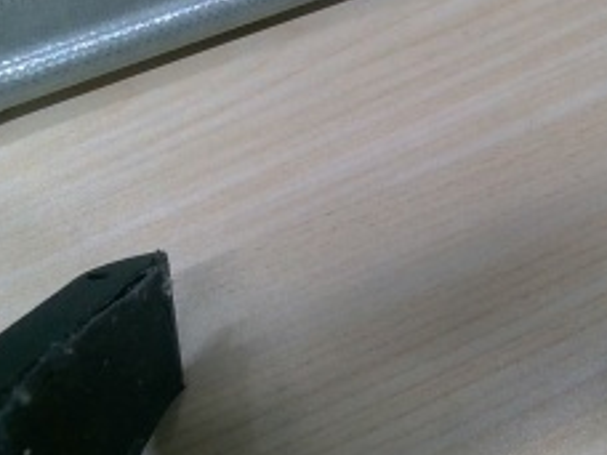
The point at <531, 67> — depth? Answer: 12.5 cm
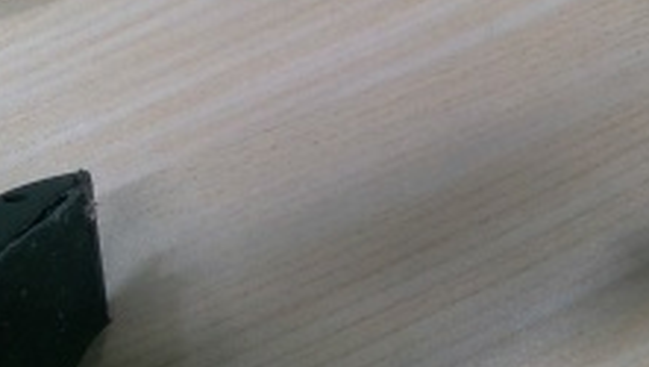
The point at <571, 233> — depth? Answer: 10.5 cm
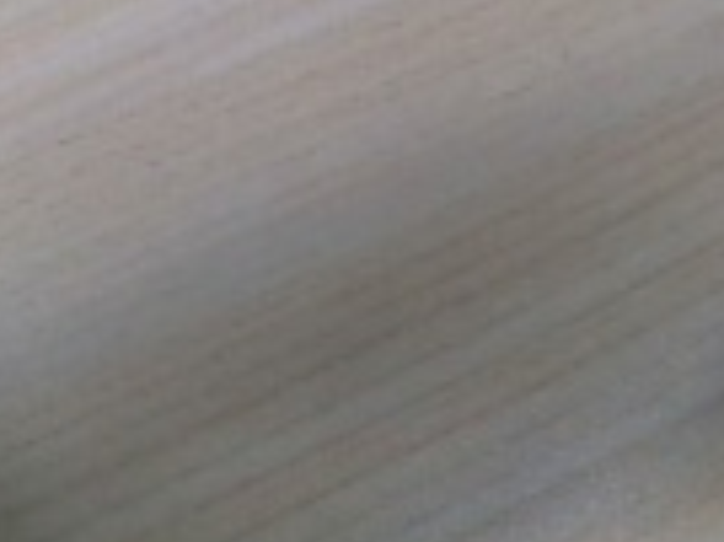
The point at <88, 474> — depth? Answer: 10.0 cm
